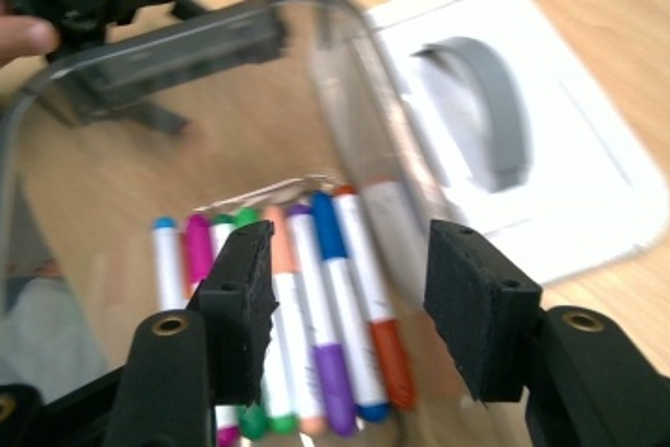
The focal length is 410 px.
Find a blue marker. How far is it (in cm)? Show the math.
Location: (361, 358)
Opposite edges: (320, 191), (376, 421)
Span in pixels = sqrt((376 - 320)^2 + (421 - 191)^2) = 237 px
Physical span ≈ 13.5 cm
Depth = focal length * physical span / span in pixels = 410 * 13.5 / 237 = 23.4 cm
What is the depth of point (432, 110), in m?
0.277
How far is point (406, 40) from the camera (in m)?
0.304
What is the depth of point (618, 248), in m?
0.229
